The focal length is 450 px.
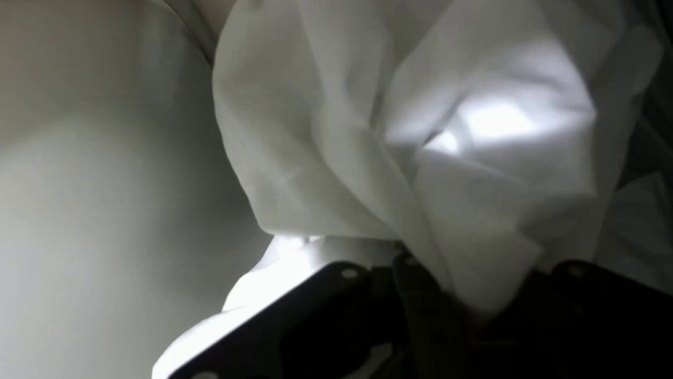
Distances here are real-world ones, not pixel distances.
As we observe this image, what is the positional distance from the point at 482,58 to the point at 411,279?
68mm

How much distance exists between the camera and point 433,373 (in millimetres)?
76

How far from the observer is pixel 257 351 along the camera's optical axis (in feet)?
0.30

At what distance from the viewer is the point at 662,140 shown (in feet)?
2.04

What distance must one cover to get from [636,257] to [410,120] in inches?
15.50

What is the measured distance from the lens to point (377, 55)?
0.14m

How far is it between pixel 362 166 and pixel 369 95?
2.3cm

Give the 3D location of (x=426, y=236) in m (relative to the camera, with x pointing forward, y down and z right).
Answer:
(0.129, 0.013, 0.026)

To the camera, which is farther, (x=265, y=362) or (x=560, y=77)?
(x=560, y=77)

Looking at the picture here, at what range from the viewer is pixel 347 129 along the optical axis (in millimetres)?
138

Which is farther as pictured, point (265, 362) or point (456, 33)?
point (456, 33)

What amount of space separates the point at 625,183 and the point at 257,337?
48.6 centimetres

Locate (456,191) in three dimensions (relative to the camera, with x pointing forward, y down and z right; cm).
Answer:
(12.8, 0.0, 3.4)

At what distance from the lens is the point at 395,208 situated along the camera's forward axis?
131mm

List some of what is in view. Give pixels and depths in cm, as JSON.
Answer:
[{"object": "white cloth", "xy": [423, 116], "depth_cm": 13.5}]

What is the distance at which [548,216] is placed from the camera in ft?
0.41

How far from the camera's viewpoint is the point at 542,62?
12.6 centimetres
